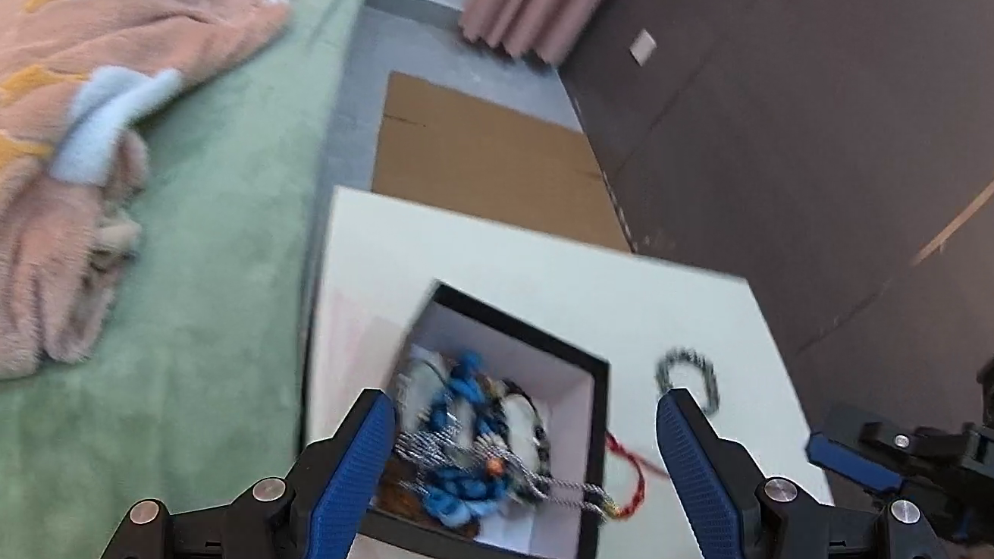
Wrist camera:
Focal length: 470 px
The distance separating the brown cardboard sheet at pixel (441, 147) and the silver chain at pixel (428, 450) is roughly 1016 mm.
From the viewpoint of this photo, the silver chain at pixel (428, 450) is 206 mm away.
